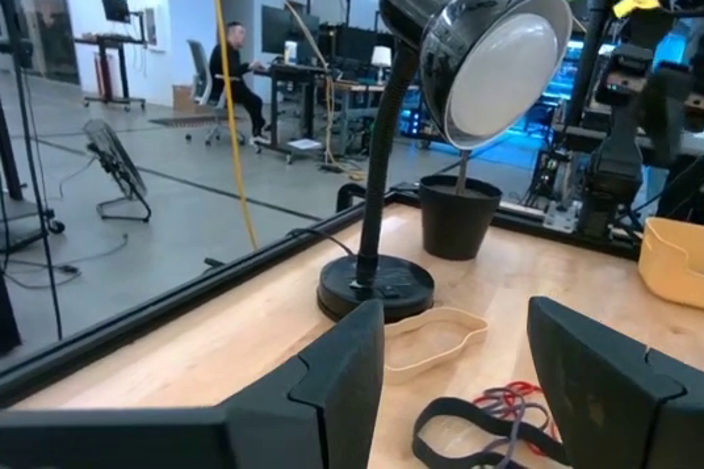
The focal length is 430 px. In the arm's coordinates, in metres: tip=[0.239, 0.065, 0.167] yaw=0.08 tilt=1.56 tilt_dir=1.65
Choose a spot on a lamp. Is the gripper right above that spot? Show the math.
Lamp: pixel (485, 42)
Spot straight below the gripper: below the picture
Error right in the picture ≈ 0.026 m
Error up in the picture ≈ 0.213 m
Picture right, in the arm's axes = (cos(yaw), sin(yaw)) = (cos(0.08), sin(0.08)) = (0.997, 0.080)
Picture up, in the arm's axes = (-sin(yaw), cos(yaw)) = (-0.080, 0.997)
Move = error right × picture right + error up × picture up = 0.026 × (0.997, 0.080) + 0.213 × (-0.080, 0.997) = (0.009, 0.214) m
Target = tip + move = (0.239, 0.065) + (0.009, 0.214) = (0.248, 0.279) m
Length of the move = √(0.009² + 0.214²) = 0.214 m
Lined up (within 0.02 m)? 0.214 ≥ 0.02, so no
